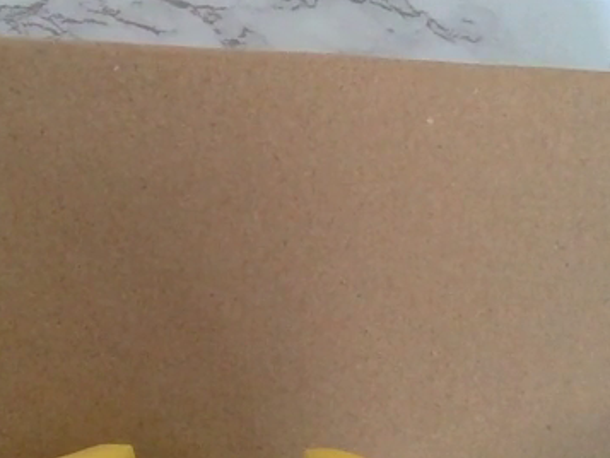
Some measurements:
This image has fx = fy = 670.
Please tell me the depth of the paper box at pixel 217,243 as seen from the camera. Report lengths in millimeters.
It's 102 millimeters away.

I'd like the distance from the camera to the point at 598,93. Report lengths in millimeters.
Somewhere near 147 millimeters.

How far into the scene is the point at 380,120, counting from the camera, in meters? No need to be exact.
Somewhere near 0.12 meters.

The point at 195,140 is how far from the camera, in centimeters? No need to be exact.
Around 10 centimeters.

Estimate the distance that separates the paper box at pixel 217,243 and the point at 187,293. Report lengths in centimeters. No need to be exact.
Roughly 1 centimeter in a straight line.

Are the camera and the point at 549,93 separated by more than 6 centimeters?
yes

